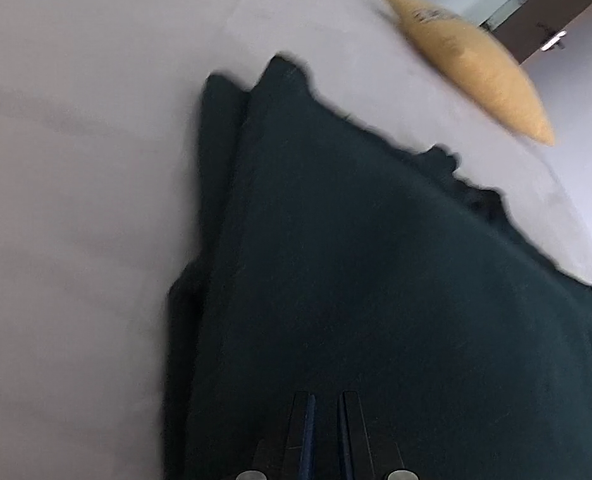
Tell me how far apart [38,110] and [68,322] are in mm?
118

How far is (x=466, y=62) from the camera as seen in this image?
2.145 ft

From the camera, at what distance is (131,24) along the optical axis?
25.4 centimetres

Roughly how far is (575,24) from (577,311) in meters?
2.651

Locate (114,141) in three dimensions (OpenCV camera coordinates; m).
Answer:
(-0.092, -0.053, 0.182)

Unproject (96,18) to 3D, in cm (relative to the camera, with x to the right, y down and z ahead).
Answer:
(-15.3, -17.6, 23.6)

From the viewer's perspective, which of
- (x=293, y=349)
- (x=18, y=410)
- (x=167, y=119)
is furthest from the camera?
(x=167, y=119)

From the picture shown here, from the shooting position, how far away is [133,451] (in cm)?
10.5

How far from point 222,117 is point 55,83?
104 millimetres

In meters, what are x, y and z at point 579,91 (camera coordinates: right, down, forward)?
(1.653, -0.989, 1.791)

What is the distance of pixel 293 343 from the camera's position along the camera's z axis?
0.141m

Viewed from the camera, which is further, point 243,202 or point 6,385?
point 243,202

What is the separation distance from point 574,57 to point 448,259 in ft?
8.691

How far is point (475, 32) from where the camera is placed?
690 mm

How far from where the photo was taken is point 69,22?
0.216m

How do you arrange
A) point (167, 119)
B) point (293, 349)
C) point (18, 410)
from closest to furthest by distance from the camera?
1. point (18, 410)
2. point (293, 349)
3. point (167, 119)

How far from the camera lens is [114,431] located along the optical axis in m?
0.107

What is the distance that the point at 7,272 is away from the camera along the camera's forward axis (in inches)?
4.50

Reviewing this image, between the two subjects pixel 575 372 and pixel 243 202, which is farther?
pixel 575 372

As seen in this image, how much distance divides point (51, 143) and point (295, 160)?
5.05 inches

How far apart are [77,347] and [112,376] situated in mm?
16

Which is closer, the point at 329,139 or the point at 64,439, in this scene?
the point at 64,439

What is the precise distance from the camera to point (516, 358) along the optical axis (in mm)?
209
